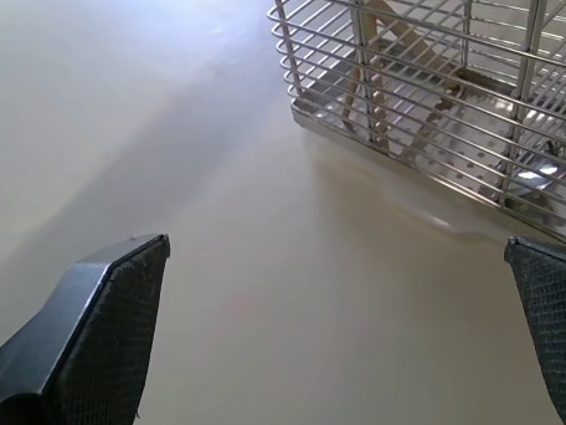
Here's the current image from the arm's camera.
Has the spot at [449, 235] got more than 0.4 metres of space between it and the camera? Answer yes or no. no
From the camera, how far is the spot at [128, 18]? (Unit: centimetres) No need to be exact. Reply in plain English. The z-distance from the camera to the spot at [128, 18] is 50 centimetres.
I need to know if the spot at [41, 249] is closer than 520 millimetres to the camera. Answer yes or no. yes
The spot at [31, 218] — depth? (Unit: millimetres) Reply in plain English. The camera sees the spot at [31, 218] at a depth of 333 millimetres.
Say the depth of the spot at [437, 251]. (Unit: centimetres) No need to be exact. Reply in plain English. From the viewpoint of this photo, the spot at [437, 251] is 25 centimetres away.
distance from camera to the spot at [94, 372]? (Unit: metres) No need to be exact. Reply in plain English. The z-distance from the camera to the spot at [94, 372] is 0.06 metres.
